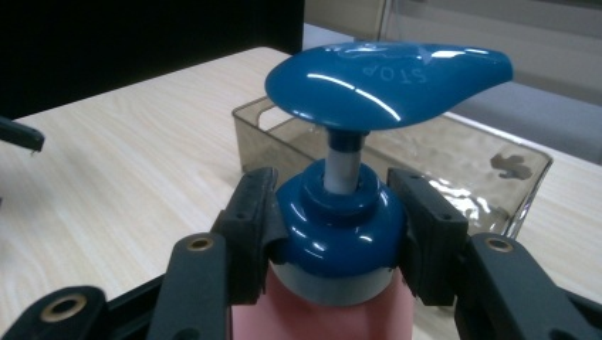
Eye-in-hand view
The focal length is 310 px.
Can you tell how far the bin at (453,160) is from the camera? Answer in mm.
337mm

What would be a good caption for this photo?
A robot gripper holds a pump bottle over a light wooden table.

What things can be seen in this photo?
Pump bottle, gripper fingers, clear bin, wooden table

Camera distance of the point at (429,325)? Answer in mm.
231mm

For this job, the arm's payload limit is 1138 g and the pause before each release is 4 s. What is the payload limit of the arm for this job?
1138 g

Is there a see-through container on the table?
Yes, a see-through container is sitting on the table.

